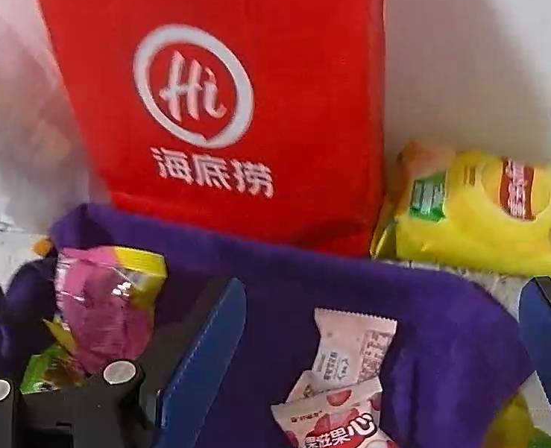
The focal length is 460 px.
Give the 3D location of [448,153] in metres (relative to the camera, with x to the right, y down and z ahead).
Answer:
(0.142, -0.057, 0.356)

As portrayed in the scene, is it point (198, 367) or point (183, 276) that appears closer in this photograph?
point (198, 367)

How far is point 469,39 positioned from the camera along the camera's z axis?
1.054ft

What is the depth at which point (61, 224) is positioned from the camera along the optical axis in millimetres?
367

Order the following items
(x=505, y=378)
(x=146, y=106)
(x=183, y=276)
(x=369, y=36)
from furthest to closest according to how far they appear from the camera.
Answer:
1. (x=183, y=276)
2. (x=146, y=106)
3. (x=505, y=378)
4. (x=369, y=36)

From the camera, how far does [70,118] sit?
376mm

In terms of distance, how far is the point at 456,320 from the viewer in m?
0.274

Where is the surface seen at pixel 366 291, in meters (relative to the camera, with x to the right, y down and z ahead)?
(0.061, 0.047, 0.310)

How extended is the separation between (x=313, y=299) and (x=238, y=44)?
181 mm

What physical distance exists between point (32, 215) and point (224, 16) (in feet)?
0.911

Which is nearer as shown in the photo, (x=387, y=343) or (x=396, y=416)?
(x=396, y=416)

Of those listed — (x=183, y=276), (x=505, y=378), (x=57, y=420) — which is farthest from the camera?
(x=183, y=276)

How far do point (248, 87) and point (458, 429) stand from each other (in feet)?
0.739

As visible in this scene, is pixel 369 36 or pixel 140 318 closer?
pixel 369 36

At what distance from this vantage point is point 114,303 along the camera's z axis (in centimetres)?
28.7

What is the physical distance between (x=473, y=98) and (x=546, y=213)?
12.0 cm

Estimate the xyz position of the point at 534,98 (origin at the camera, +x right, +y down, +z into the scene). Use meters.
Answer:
(0.220, -0.106, 0.338)

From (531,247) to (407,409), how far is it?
0.152 metres

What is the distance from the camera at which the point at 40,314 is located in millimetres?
331

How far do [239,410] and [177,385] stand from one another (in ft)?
0.731

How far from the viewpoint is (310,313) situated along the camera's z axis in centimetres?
32.0

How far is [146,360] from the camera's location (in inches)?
3.35

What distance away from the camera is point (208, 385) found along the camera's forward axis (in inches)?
3.55
